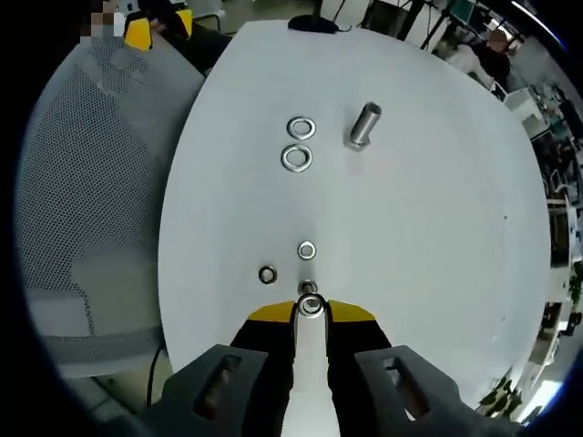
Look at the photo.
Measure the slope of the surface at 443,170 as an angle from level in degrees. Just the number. 0
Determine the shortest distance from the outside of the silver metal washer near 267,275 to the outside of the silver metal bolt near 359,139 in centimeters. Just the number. 16.6
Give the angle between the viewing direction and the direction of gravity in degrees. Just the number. 10
